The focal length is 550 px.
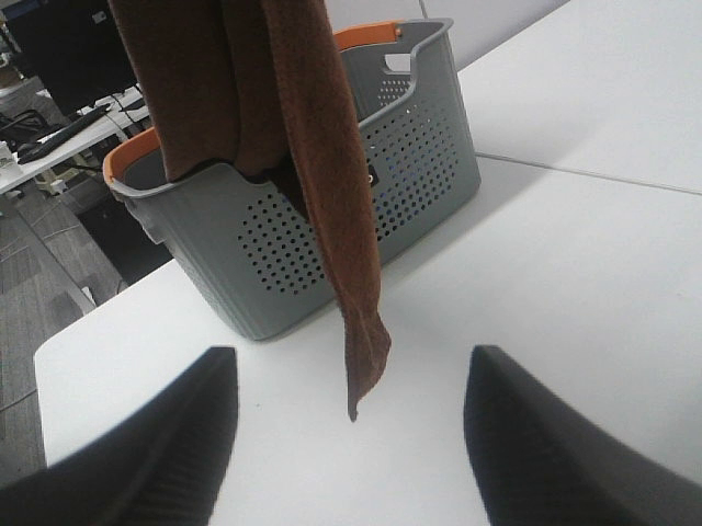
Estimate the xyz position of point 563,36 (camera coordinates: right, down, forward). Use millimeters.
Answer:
(294, -288, 768)

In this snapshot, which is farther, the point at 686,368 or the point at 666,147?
the point at 666,147

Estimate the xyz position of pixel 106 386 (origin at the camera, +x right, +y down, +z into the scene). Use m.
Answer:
(-0.240, 0.140, 0.544)

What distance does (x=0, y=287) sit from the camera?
8.912ft

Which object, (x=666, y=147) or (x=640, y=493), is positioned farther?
(x=666, y=147)

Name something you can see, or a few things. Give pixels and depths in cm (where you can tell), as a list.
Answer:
- towel [329, 197]
- grey basket [427, 166]: 52.2 cm

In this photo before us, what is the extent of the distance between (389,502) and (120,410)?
293 millimetres

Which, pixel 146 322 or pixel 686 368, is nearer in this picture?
pixel 686 368

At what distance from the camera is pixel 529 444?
87mm

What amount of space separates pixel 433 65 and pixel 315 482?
35.3 centimetres

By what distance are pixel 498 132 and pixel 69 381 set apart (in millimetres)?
537

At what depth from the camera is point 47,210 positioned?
130.87 inches

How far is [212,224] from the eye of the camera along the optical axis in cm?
44.1

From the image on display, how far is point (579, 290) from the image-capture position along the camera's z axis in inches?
15.73

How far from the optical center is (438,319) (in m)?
0.437

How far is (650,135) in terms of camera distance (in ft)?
1.720

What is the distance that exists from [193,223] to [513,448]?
14.93 inches

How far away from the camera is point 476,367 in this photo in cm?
11.3
